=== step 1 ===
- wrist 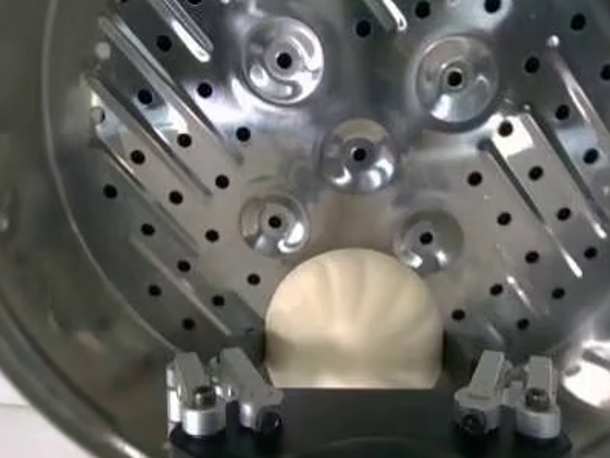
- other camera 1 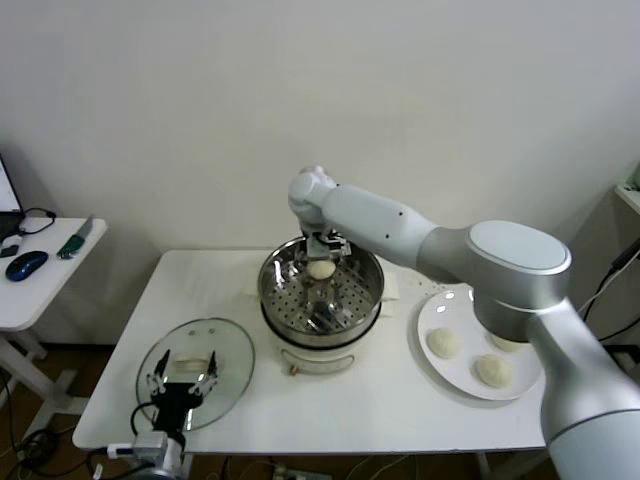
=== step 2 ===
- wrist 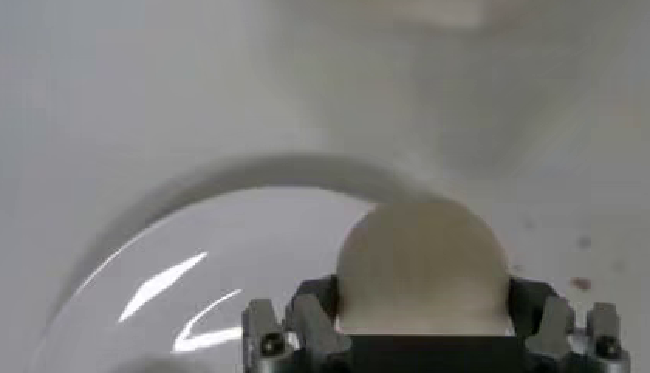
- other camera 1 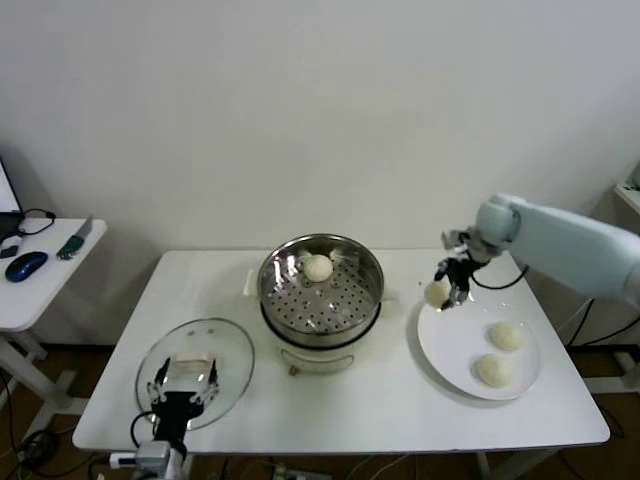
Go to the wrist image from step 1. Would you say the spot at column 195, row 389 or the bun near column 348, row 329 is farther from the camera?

the bun near column 348, row 329

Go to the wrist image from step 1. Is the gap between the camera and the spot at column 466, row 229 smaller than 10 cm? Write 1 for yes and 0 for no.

0

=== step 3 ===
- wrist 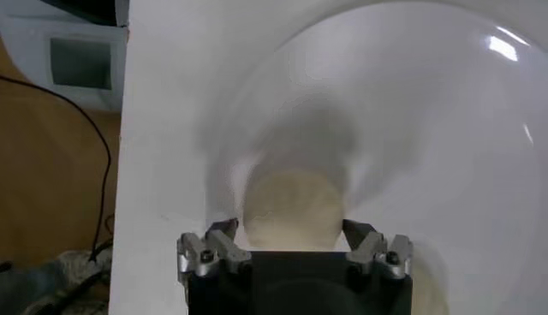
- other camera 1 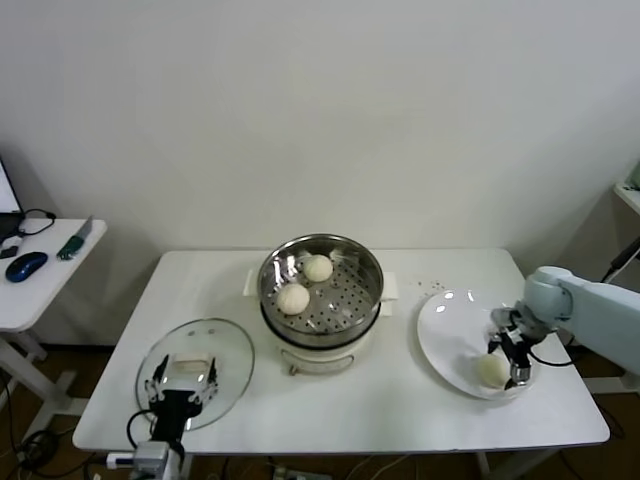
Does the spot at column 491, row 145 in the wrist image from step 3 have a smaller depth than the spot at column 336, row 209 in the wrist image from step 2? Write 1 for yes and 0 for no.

1

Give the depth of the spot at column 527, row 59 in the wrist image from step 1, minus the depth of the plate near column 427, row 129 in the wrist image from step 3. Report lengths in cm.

-3.3 cm

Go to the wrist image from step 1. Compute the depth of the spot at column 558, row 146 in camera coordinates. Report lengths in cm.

21.6 cm

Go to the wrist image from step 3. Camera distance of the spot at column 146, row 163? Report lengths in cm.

25.2 cm

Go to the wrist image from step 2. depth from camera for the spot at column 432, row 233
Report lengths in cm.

22.3 cm

